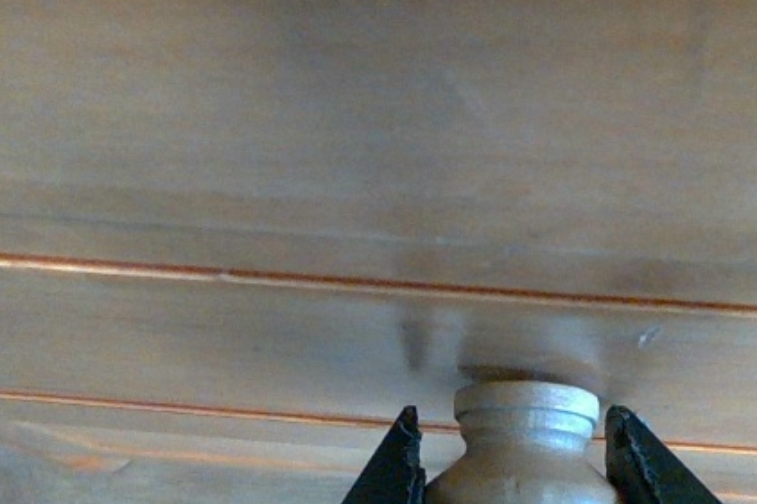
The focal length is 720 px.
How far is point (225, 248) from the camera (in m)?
0.061
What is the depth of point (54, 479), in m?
0.406
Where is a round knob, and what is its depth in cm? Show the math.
Position in the image: (526, 472)
Opposite edges: (464, 450), (619, 497)
Apparent size = sqrt((619 - 464)**2 + (497 - 450)**2) = 162 px
True size ~ 1.9 cm
Depth = focal length * true size / apparent size = 720 * 1.9 / 162 = 8.4 cm
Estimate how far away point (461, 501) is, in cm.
8.2
